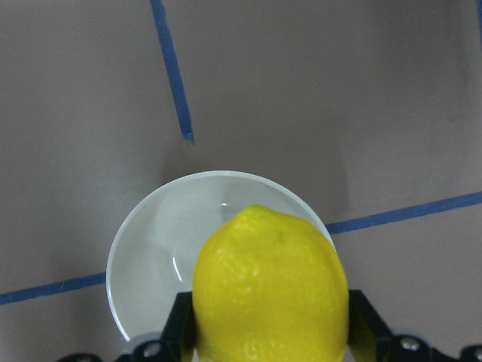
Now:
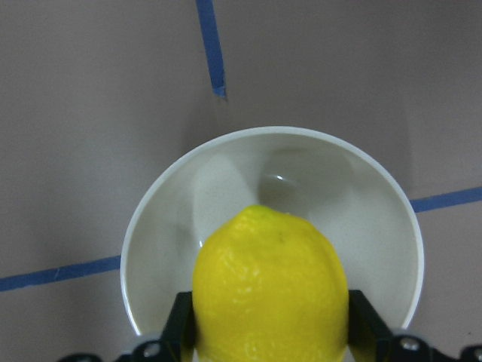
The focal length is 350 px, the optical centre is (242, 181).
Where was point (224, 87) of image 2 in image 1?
[191, 134]
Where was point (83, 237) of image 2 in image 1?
[82, 255]
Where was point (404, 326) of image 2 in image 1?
hidden
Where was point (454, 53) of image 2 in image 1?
[375, 99]
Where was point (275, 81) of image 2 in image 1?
[231, 127]
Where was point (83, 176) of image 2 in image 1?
[82, 207]
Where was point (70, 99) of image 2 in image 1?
[71, 146]
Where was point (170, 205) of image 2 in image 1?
[146, 229]
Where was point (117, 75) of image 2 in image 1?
[106, 126]
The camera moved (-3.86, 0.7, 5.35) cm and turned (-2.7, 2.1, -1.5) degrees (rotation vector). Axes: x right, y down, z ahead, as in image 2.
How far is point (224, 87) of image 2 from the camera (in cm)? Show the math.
Match in image 1: (191, 134)
Lens distortion: small
Corrected for the turn = (191, 134) rotated by (2.7, -2.1, 1.5) degrees = (179, 115)
Disparity in x = 179 - 224 = -45 px
Pixels from centre = 179 - 242 = -63 px
Depth = (focal length · move right - pixels from centre · move ahead) / disparity = (350 · (-3.86) - (-63) · 5.35) / (-45) = (-1351 - (-337.05)) / (-45) = -1013.95 / (-45) = 22.5 cm
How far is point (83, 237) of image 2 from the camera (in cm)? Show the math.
Match in image 1: (82, 255)
Lens distortion: small
Corrected for the turn = (82, 255) rotated by (2.7, -2.1, 1.5) degrees = (66, 235)
Disparity in x = 66 - 83 = -17 px
Pixels from centre = 66 - 242 = -176 px
Depth = (focal length · move right - pixels from centre · move ahead) / disparity = (350 · (-3.86) - (-176) · 5.35) / (-17) = (-1351 - (-941.6)) / (-17) = -409.4 / (-17) = 24.1 cm
